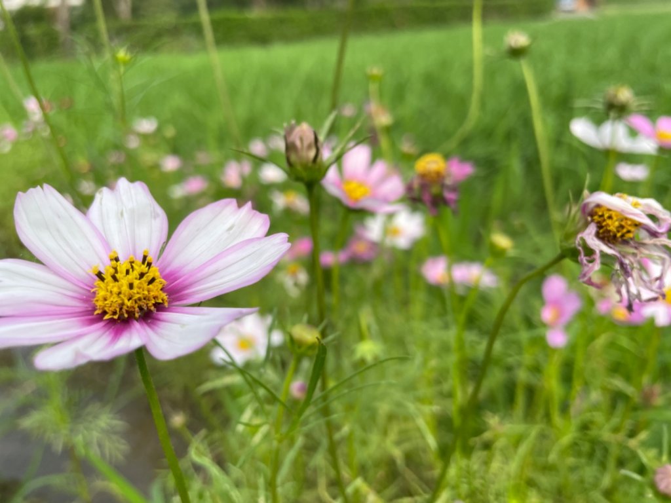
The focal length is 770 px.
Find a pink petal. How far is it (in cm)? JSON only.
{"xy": [229, 270], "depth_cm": 17.7}
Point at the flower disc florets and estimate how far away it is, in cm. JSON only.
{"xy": [128, 287], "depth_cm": 18.2}
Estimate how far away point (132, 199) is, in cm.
19.2
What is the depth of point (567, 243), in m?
0.191
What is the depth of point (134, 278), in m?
0.183
